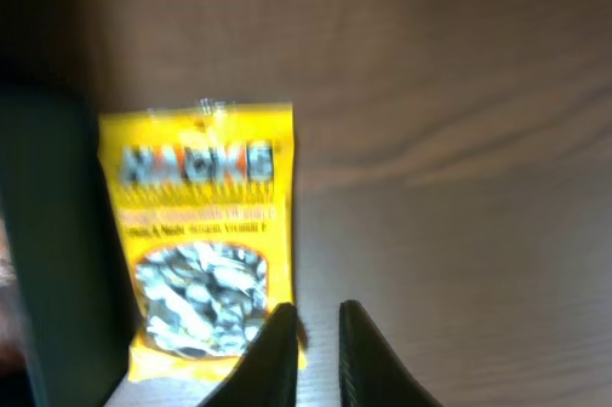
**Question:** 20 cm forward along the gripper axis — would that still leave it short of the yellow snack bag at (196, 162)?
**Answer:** No

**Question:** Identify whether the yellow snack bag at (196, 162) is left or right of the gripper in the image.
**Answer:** Left

